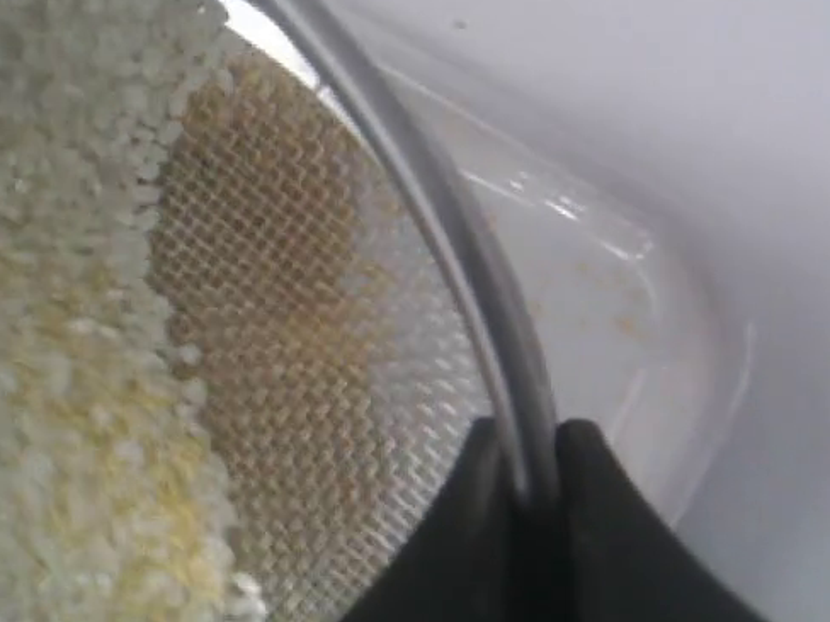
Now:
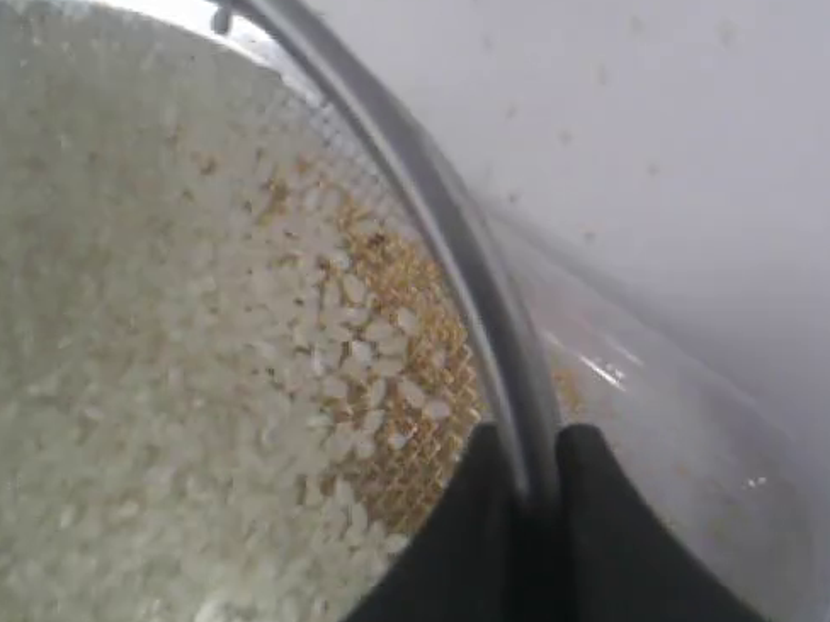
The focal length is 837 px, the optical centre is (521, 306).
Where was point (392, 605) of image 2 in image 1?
on the gripper
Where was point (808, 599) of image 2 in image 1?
[717, 374]
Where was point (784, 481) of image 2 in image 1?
[679, 261]
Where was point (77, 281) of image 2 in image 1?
out of view
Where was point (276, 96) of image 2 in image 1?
out of view
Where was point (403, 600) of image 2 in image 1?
on the gripper
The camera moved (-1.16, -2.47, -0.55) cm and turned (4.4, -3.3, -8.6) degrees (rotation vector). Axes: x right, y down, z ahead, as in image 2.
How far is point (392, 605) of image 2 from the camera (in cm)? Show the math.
Match in image 1: it moves with the camera, so can't triangulate
Depth by eye ≈ 8.0 cm
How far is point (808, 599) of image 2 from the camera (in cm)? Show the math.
Match in image 1: (717, 374)
Lens distortion: small
Without the rotation = (717, 374) rotated by (-4.4, 3.3, 8.6) degrees = (753, 474)
Disparity in y = 474 − 599 = -125 px
Pixels from centre = 474 − 306 = 168 px
Depth = (focal length × move down − pixels from centre × move ahead) ÷ disparity = (837 × (-2.47) − 168 × (-0.55)) ÷ (-125) = (-2067.39 − (-92.4)) ÷ (-125) = -1974.99 ÷ (-125) = 15.8 cm
